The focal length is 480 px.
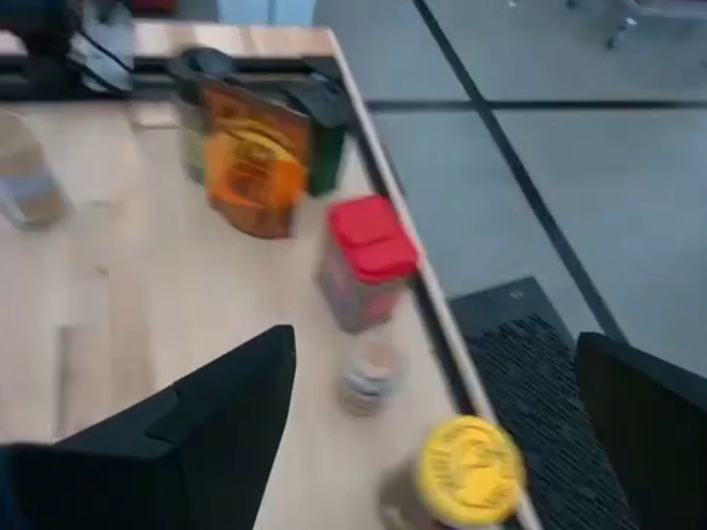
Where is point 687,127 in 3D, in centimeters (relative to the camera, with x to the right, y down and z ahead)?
(169.9, -70.3, 228.3)

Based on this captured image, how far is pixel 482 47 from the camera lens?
7.720 ft

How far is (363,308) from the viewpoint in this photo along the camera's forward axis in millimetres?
331

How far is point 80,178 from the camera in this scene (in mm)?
588

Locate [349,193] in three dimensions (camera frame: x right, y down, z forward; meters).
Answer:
(-0.002, -0.066, 0.444)

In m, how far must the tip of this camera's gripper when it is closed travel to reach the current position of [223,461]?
0.054

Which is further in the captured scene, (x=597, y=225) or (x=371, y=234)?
(x=597, y=225)

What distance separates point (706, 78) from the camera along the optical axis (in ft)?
8.573

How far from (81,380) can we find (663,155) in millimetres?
2443

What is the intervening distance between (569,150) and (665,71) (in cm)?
117.2

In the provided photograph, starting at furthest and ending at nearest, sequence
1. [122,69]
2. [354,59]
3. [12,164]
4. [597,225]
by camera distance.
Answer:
[354,59], [597,225], [122,69], [12,164]

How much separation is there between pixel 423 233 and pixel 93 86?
3.667ft

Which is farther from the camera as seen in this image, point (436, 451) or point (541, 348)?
point (541, 348)

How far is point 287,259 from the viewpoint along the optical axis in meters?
0.395

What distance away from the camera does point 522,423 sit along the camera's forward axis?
0.650 metres

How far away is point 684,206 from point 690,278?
0.414 meters

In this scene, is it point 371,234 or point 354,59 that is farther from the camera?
point 354,59

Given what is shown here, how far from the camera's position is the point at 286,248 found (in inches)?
15.78

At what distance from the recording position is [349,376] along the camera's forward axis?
29.6 cm

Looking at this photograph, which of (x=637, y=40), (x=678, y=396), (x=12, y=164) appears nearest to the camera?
(x=678, y=396)

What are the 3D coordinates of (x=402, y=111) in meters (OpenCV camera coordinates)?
(0.207, -0.632, 1.955)

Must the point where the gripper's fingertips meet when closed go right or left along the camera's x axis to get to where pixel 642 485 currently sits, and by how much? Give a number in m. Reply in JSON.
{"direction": "right", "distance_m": 0.031}

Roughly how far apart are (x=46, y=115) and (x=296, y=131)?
480 millimetres

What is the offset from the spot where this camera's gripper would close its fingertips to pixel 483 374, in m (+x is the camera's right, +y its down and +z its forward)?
(0.172, 0.141, 0.575)

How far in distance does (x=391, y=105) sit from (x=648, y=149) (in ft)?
4.065

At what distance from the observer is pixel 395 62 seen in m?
2.144

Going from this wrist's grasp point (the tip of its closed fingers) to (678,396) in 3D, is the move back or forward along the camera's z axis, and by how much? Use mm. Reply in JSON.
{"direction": "back", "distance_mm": 37}
